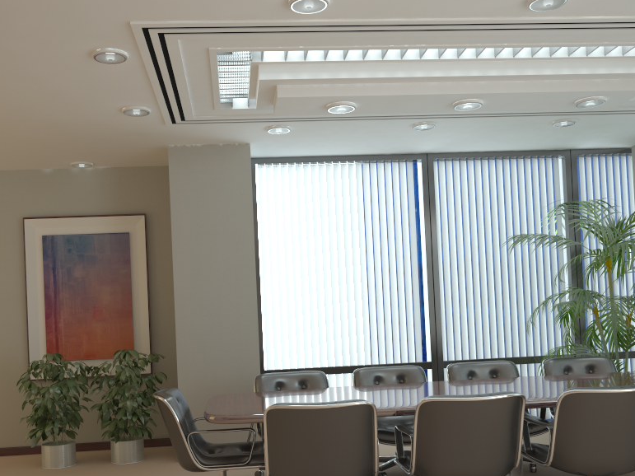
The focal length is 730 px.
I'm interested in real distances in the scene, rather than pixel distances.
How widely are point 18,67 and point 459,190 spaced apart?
4918 mm

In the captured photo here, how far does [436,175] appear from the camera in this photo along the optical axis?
8.13 metres

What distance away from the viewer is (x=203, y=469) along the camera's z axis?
4.72m

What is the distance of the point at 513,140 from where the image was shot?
301 inches

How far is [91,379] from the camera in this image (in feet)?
23.3

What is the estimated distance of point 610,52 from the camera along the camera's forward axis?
522cm

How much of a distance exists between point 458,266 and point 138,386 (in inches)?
145

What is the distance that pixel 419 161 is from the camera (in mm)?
8093

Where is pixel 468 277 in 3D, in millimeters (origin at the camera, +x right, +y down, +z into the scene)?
(1657, 445, 8038)

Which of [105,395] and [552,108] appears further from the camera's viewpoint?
[105,395]

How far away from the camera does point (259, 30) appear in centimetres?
437

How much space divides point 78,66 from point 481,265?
4.90 meters

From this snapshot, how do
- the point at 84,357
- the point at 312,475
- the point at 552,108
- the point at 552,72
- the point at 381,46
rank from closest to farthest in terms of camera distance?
the point at 312,475 < the point at 381,46 < the point at 552,72 < the point at 552,108 < the point at 84,357

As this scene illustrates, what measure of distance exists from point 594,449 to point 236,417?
2.13m

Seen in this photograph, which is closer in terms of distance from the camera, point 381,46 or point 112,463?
point 381,46

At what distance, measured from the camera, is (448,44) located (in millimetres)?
4802

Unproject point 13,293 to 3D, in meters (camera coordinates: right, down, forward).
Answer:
(-3.24, 0.59, 7.63)

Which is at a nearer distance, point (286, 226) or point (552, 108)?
point (552, 108)

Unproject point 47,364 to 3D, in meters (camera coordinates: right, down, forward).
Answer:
(-2.51, 1.17, 6.61)

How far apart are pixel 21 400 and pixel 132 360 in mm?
1241

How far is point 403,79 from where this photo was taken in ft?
16.8

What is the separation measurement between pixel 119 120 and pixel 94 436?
350 centimetres

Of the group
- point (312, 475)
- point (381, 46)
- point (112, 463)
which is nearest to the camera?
point (312, 475)
